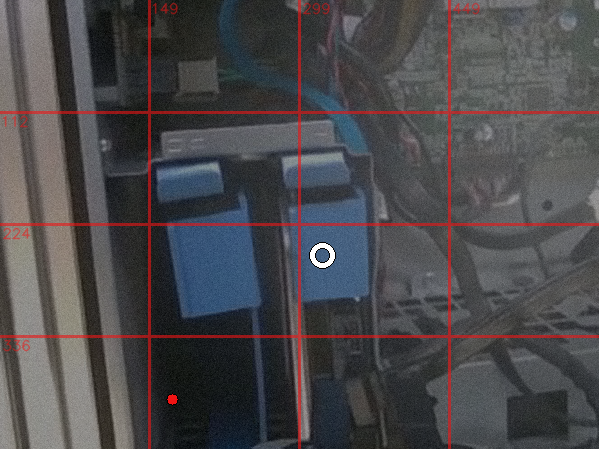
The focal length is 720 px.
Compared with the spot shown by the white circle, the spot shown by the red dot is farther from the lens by 102 millimetres.
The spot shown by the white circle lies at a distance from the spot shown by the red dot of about 132 millimetres.
